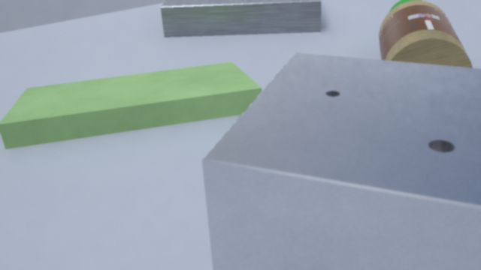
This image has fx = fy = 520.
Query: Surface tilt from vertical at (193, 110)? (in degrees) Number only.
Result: 0
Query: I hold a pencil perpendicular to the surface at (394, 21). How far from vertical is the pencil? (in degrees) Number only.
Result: 43
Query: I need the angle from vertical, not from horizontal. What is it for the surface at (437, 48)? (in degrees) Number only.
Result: 0
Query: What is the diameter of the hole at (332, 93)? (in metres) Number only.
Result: 0.004
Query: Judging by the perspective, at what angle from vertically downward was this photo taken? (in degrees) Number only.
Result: 61
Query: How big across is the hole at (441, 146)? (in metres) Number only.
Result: 0.006
